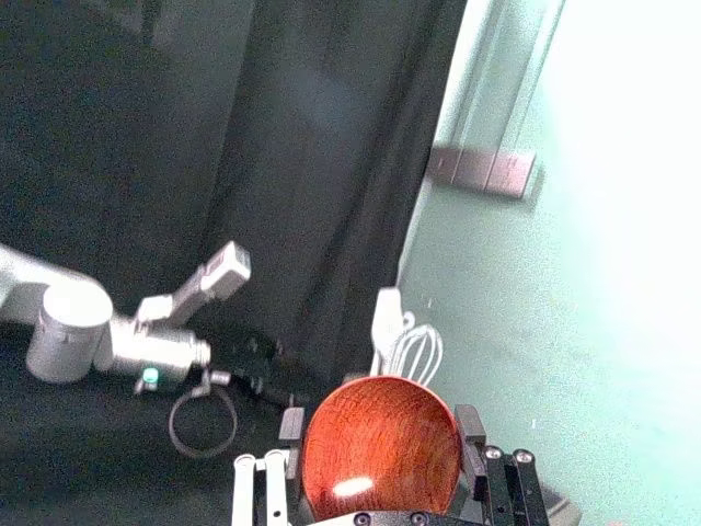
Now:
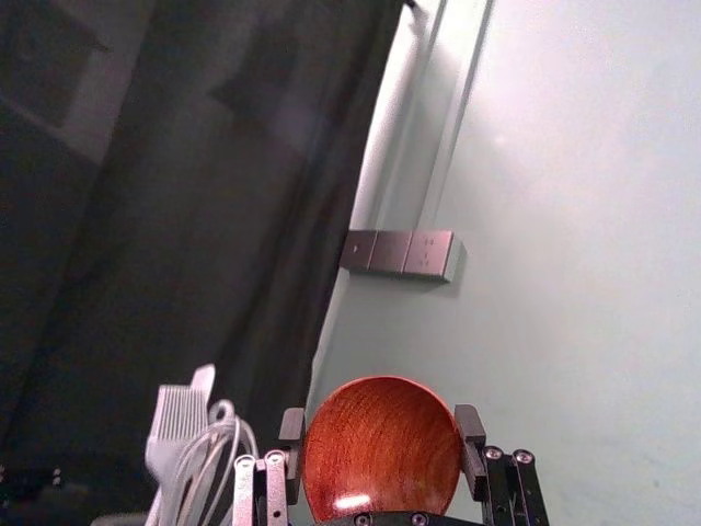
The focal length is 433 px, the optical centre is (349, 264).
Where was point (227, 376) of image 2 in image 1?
[331, 271]
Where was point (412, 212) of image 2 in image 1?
[496, 131]
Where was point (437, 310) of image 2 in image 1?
[512, 225]
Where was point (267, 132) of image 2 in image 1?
[366, 53]
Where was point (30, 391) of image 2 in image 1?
hidden
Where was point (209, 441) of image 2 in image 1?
[406, 338]
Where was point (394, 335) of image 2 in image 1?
[472, 243]
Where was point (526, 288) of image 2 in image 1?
[596, 213]
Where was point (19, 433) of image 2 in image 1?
hidden
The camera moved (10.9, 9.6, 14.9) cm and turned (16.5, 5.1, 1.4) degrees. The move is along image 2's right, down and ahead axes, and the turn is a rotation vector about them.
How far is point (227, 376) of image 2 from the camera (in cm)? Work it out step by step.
Same point in image 1: (331, 271)
Lens distortion: small
Corrected for the turn = (331, 271) rotated by (-16.5, -5.1, -1.4) degrees = (292, 402)
Disparity in x = 292 − 227 = 65 px
Pixels from centre = 292 − 349 = -57 px
Depth = (focal length × move right − pixels from centre × move ahead) ÷ disparity = (433 × 10.9 − (-57) × 14.9) ÷ 65 = (4719.7 − (-849.3)) ÷ 65 = 5569 ÷ 65 = 85.7 cm
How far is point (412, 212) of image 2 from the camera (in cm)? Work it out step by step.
Same point in image 1: (496, 131)
Lens distortion: small
Corrected for the turn = (496, 131) rotated by (-16.5, -5.1, -1.4) degrees = (447, 259)
Disparity in y = 259 − 212 = 47 px
Pixels from centre = 259 − 264 = -5 px
Depth = (focal length × move down − pixels from centre × move ahead) ÷ disparity = (433 × 9.6 − (-5) × 14.9) ÷ 47 = (4156.8 − (-74.5)) ÷ 47 = 4231.3 ÷ 47 = 90.0 cm
